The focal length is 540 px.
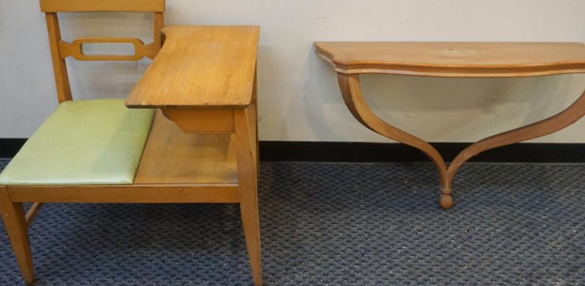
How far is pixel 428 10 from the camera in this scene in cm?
204

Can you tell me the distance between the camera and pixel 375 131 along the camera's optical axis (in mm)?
1962

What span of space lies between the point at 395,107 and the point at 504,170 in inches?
23.0

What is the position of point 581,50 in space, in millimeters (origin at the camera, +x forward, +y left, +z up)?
(1966, -1057, 340)

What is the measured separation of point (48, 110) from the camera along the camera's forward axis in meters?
2.28

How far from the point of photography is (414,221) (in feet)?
6.73

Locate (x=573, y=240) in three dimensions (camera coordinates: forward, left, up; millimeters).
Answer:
(1953, -1021, -356)

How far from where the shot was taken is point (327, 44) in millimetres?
2055

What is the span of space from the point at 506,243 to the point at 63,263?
154 cm

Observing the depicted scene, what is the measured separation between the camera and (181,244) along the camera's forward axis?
192 centimetres

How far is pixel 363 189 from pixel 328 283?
0.58 meters

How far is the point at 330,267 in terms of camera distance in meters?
1.81

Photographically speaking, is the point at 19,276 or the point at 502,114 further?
the point at 502,114

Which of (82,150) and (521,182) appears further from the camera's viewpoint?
(521,182)

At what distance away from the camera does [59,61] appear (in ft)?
6.37

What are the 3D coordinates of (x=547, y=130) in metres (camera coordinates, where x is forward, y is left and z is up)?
(2.02, -0.96, 0.05)

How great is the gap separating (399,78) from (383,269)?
0.79m

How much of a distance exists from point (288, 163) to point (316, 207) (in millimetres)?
343

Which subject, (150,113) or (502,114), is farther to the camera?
(502,114)

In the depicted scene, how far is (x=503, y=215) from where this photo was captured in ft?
6.85

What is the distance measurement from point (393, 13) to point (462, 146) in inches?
27.5
